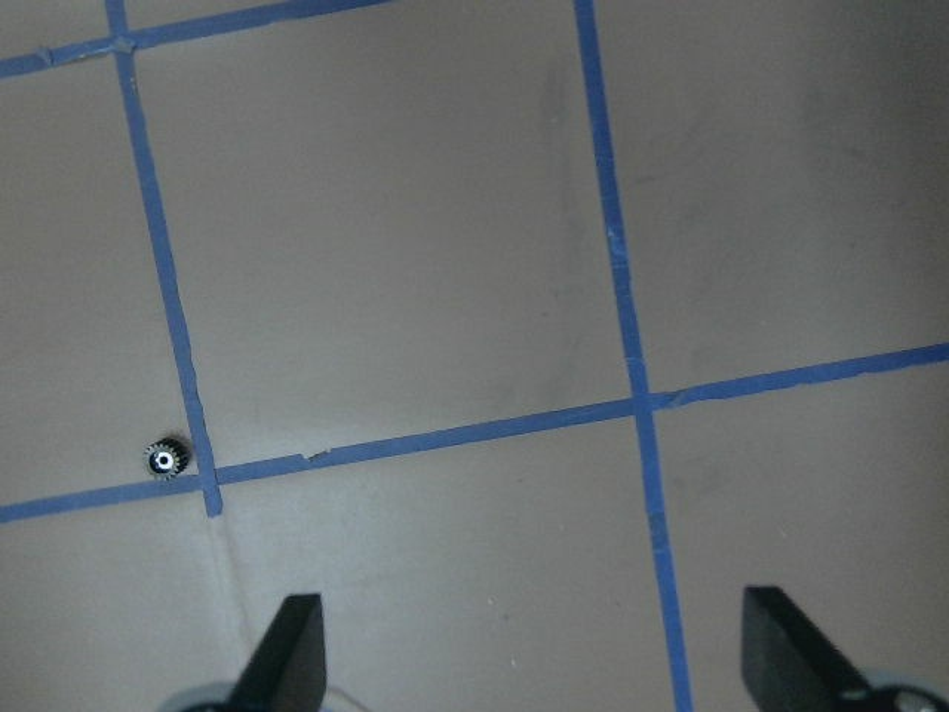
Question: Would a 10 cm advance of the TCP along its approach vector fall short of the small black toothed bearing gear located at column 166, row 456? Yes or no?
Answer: Yes

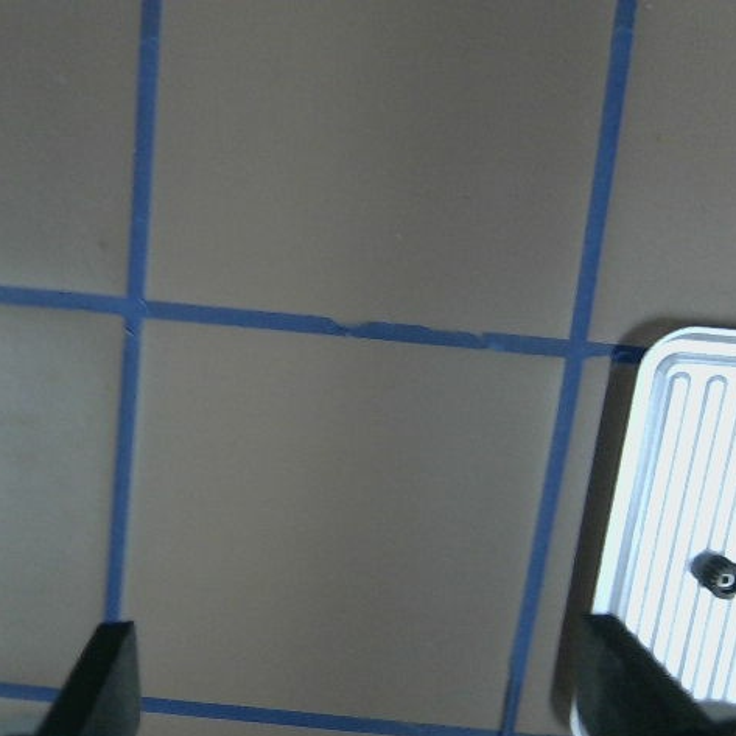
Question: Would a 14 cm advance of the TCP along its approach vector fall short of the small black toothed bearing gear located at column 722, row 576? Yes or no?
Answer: Yes

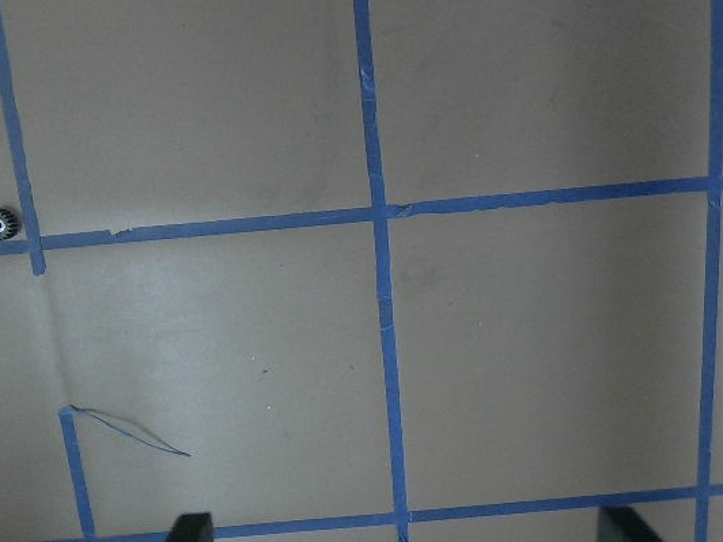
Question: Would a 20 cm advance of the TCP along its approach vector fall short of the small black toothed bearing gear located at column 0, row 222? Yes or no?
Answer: Yes

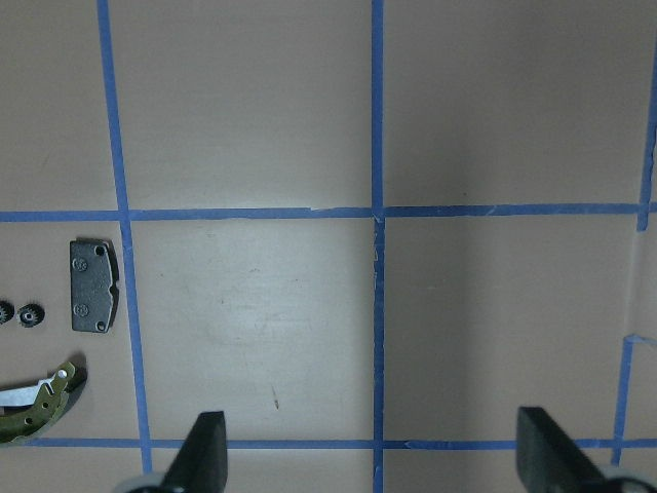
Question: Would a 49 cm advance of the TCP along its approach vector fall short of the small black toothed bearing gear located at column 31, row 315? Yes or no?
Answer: No

